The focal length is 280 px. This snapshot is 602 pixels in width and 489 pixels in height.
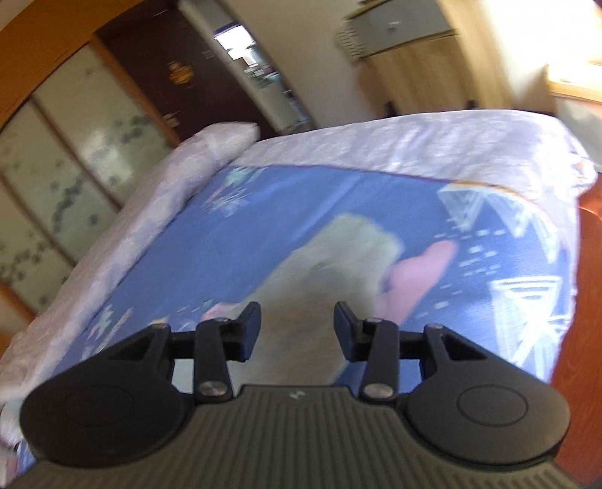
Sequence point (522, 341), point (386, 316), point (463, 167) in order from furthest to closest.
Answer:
point (463, 167)
point (386, 316)
point (522, 341)

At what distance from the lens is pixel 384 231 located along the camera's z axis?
255 millimetres

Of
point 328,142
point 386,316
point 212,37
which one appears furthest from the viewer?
point 212,37

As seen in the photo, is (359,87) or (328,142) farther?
(359,87)

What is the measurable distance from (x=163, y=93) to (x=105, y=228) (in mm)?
1267

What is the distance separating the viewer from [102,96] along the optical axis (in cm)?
161.3

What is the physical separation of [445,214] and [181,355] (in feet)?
0.729

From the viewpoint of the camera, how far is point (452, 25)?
532mm

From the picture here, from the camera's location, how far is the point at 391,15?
642mm

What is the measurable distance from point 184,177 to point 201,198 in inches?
4.05

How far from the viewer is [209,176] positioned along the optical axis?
906mm

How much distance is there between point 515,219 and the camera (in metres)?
0.160

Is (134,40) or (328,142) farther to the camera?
(134,40)

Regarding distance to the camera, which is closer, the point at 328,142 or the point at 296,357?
the point at 296,357

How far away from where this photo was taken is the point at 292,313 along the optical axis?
0.251 metres

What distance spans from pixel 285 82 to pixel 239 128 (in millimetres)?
1273

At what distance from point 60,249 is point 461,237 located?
8.347 ft

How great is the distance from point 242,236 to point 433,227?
309 millimetres

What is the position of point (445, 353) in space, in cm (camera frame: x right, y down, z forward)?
(4.3, 3.2, 6.7)

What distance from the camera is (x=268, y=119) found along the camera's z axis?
2.689 meters

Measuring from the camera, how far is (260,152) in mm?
789

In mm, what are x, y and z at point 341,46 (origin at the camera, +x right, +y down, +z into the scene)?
(251, -1072, 1259)

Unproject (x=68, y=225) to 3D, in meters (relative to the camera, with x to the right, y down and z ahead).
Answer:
(-1.830, -0.127, 1.715)
